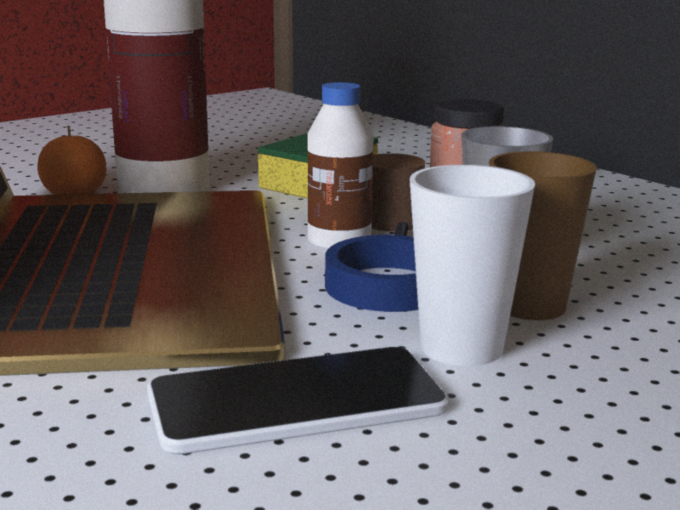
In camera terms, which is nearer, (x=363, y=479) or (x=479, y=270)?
(x=363, y=479)

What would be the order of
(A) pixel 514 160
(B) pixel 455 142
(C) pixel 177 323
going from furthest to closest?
(B) pixel 455 142 → (A) pixel 514 160 → (C) pixel 177 323

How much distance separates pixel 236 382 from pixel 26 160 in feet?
1.937

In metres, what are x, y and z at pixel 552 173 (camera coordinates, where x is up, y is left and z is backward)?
(0.056, -0.147, -0.661)

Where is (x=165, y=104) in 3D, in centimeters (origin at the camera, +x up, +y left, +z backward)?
(13.5, 15.6, -85.4)

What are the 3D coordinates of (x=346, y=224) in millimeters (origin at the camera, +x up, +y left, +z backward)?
(24, -5, -767)

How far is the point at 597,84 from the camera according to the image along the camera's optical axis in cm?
107.2

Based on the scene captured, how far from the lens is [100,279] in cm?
66.9

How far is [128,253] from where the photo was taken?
28.32 inches

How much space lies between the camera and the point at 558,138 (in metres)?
1.129

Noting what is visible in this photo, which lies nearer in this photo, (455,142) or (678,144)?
(455,142)

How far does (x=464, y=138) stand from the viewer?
709mm

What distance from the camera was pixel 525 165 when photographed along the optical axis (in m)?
0.662

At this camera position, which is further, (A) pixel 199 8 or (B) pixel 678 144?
(B) pixel 678 144

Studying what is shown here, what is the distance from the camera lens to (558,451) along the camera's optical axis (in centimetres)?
48.8

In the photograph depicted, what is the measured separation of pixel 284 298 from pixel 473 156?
174 mm

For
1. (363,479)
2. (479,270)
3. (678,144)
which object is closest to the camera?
(363,479)

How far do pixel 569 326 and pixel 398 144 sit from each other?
52.0 cm

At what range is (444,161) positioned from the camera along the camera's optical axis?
0.843m

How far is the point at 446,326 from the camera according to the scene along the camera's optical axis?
57.0 cm

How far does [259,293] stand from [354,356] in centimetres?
10.8

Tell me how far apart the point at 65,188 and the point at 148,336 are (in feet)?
1.095

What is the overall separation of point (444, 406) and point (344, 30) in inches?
37.66
